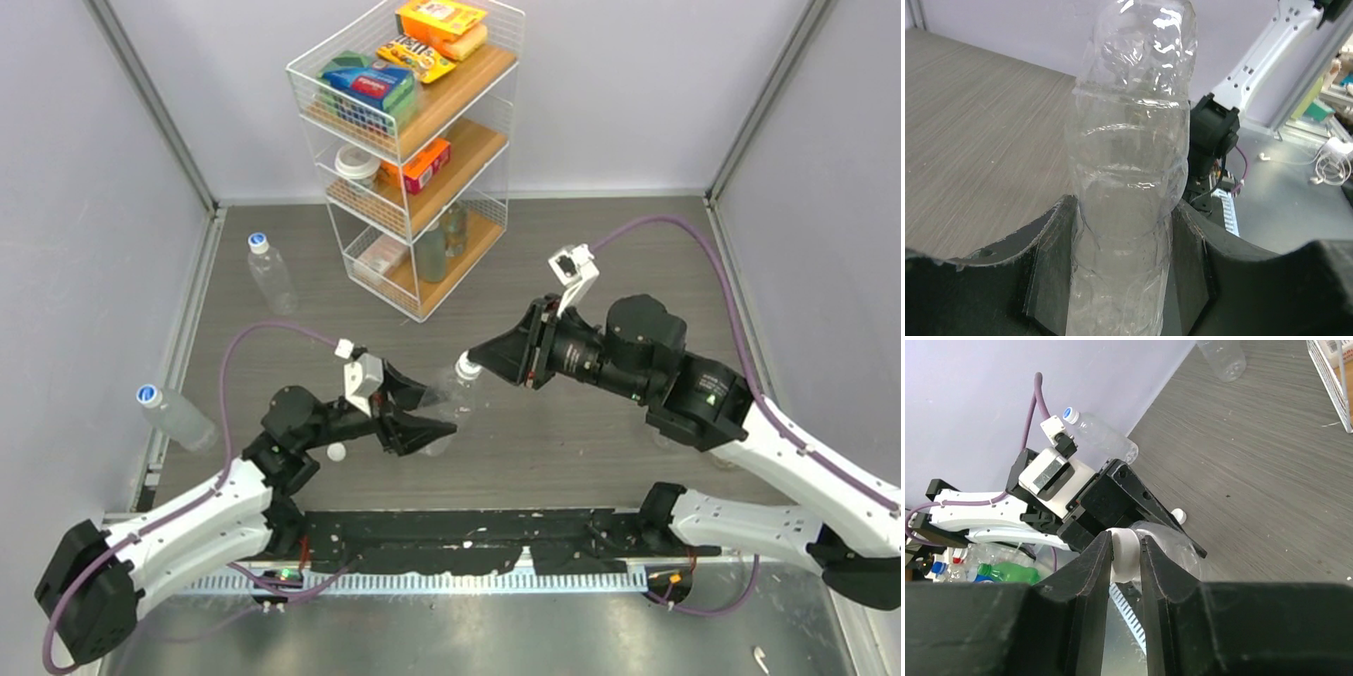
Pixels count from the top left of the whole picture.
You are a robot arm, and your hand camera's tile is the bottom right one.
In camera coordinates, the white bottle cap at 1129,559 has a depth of 5.6 inches.
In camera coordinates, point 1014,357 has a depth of 23.2 inches.
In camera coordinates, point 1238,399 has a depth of 22.1 inches.
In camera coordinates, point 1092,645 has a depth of 3.6 inches.
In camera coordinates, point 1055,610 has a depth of 1.9 inches.
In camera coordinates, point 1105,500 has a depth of 11.1 inches.
